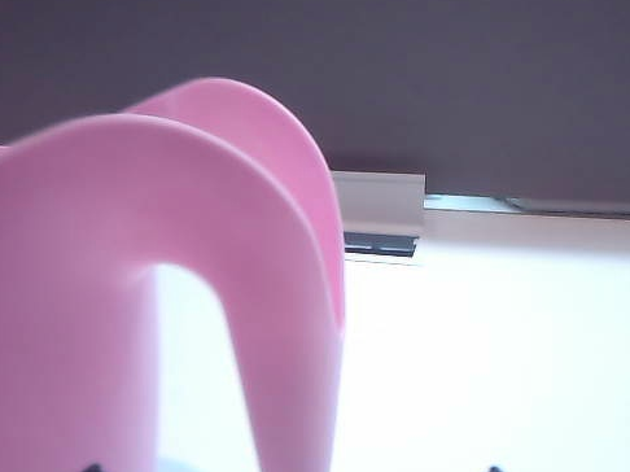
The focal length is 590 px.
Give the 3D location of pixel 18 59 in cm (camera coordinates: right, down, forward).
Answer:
(-36.3, -21.7, 76.3)

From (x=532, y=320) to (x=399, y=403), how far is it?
5.90 inches

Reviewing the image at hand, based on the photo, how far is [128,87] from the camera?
73.9 cm

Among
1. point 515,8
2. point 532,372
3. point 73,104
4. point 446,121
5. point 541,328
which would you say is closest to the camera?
point 532,372

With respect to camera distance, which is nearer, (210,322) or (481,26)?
(210,322)

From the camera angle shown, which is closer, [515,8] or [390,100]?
[515,8]

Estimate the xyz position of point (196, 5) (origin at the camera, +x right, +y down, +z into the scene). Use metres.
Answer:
(-0.130, -0.253, 0.673)

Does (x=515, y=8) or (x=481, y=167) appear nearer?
(x=515, y=8)

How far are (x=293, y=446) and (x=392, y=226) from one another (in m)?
0.512

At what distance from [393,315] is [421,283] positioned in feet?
0.219

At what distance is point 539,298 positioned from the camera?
48.6 centimetres

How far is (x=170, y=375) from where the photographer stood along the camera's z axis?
413 millimetres

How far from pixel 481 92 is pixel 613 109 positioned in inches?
5.35

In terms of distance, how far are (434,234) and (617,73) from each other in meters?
0.243

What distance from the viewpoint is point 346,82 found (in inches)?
26.14

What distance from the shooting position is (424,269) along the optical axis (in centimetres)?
55.5

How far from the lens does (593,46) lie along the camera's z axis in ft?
1.911

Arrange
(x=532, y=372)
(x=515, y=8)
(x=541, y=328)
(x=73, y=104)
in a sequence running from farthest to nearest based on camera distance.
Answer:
(x=73, y=104) > (x=515, y=8) > (x=541, y=328) > (x=532, y=372)

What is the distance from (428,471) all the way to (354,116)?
45.2 cm

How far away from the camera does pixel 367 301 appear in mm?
499

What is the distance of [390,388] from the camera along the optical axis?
382 millimetres

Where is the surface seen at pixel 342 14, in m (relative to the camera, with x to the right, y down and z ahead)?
(0.030, -0.234, 0.635)

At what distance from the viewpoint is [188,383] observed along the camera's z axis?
1.322ft
